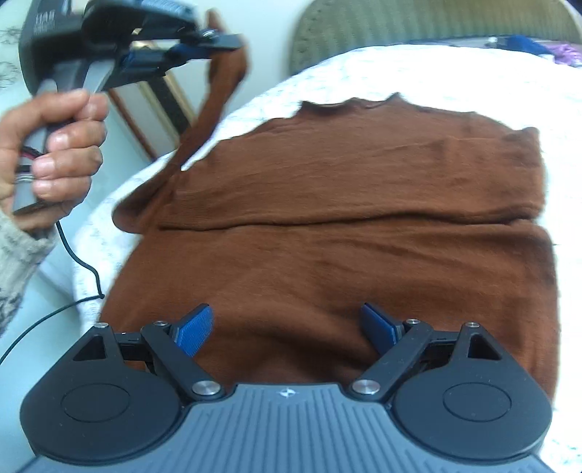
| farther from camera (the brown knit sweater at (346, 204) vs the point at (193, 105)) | The point at (193, 105). |
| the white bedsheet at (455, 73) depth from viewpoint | 36.1 cm. |
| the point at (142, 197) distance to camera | 32.9 cm. |
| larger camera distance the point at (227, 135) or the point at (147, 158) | The point at (147, 158). |
